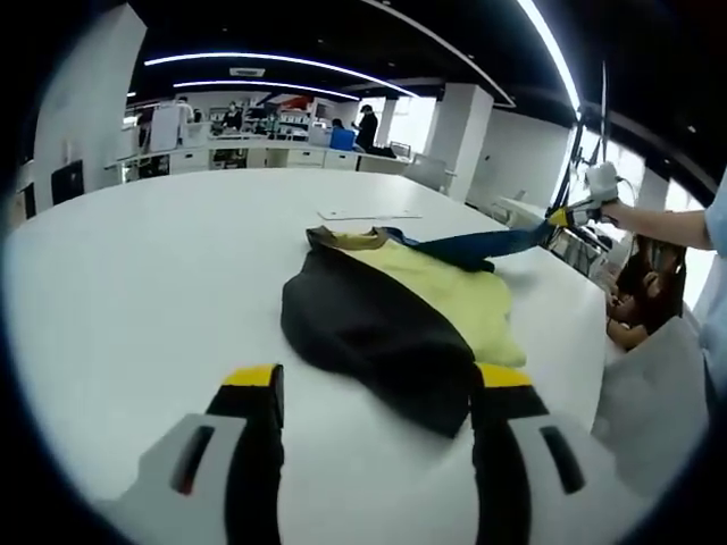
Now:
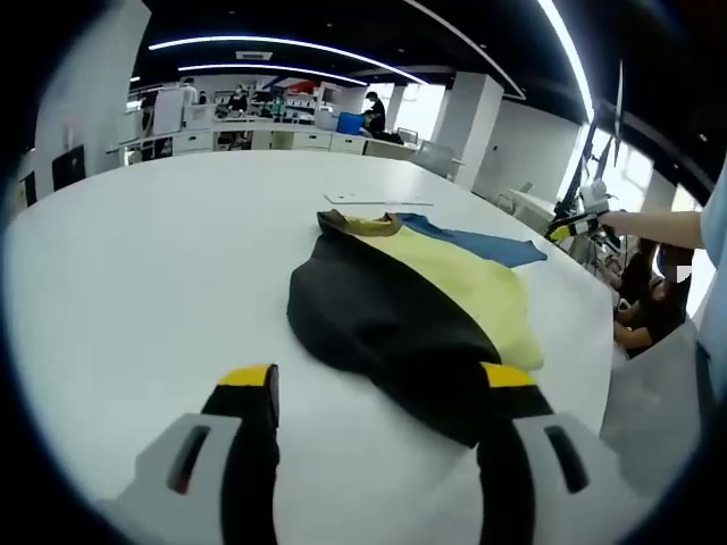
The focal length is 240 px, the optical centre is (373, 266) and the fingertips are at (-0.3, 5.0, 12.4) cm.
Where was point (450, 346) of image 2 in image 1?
[430, 348]
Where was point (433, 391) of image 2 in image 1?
[416, 389]
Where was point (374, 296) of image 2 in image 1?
[360, 305]
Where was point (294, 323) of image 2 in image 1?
[287, 330]
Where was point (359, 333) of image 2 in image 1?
[347, 338]
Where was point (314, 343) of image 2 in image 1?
[305, 348]
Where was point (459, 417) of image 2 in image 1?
[442, 413]
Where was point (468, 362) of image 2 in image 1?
[447, 362]
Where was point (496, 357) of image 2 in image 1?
[472, 356]
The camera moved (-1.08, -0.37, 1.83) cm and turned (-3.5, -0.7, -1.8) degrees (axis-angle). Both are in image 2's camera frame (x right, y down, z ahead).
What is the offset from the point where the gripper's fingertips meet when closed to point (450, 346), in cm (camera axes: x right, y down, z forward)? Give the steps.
Match in image 1: (430, 348)
Lens distortion: too large to triangulate
Estimated depth ≈ 14.8 cm
Right of the camera ≈ 5.1 cm
Down from the camera ≈ 5.4 cm
Offset = (right, down, depth) - fingertips = (5.1, 5.4, 14.8) - (-0.3, 5.0, 12.4) = (5.4, 0.4, 2.4) cm
Between the fingers? no
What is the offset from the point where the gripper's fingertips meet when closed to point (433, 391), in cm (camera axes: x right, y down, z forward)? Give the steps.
Match in image 1: (416, 389)
Lens distortion: too large to triangulate
Estimated depth ≈ 15.1 cm
Right of the camera ≈ 4.3 cm
Down from the camera ≈ 8.9 cm
Offset = (right, down, depth) - fingertips = (4.3, 8.9, 15.1) - (-0.3, 5.0, 12.4) = (4.6, 3.9, 2.7) cm
Between the fingers? no
